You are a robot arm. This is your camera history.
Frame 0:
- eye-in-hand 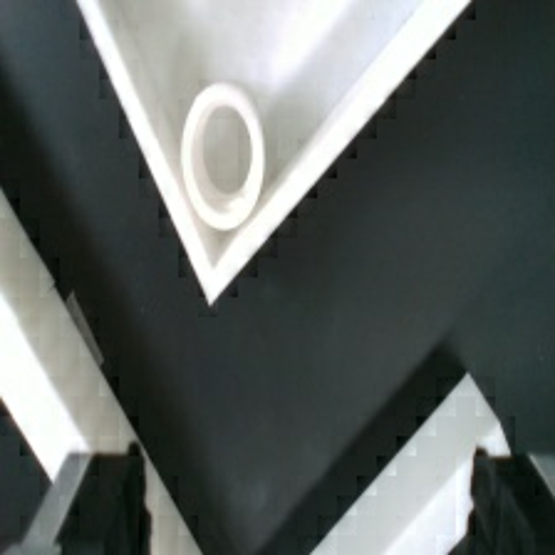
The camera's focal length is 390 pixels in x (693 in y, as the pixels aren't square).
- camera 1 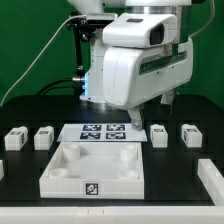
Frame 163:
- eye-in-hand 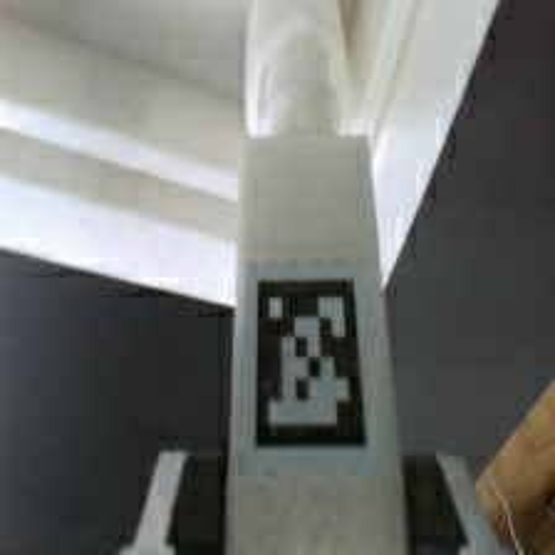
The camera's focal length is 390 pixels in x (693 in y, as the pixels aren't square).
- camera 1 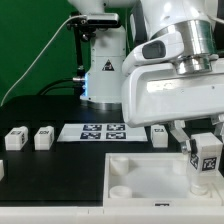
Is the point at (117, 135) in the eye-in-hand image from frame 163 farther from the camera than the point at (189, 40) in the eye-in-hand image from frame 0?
no

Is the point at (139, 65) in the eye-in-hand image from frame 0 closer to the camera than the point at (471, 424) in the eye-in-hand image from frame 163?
yes

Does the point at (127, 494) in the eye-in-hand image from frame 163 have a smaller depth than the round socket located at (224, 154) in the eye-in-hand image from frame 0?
no

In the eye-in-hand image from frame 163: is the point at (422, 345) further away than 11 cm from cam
yes

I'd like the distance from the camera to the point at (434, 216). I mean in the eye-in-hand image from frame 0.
19.0 cm

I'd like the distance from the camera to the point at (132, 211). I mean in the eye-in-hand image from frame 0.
18.6 cm

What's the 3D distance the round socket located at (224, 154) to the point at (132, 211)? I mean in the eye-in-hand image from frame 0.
4.8 cm

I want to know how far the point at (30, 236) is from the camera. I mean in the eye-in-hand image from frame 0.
18.6 cm

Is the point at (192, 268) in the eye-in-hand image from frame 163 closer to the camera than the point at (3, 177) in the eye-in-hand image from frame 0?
yes

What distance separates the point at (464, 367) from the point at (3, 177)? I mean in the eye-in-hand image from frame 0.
23.0 cm

